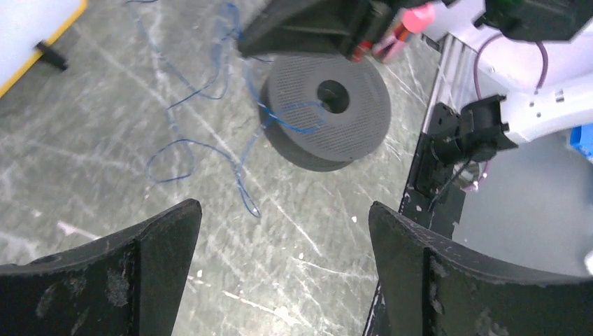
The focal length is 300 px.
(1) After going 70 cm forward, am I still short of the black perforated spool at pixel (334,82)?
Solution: No
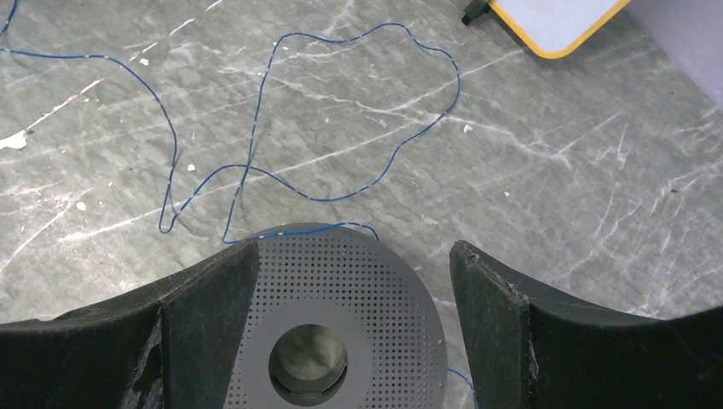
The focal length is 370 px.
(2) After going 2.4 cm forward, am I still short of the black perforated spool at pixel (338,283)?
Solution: Yes
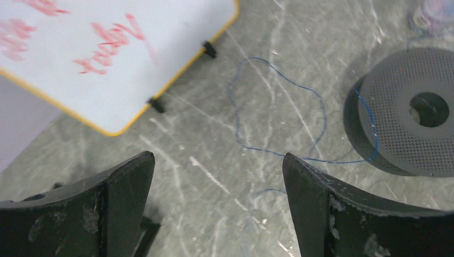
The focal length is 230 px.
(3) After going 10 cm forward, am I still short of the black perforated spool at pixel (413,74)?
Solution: Yes
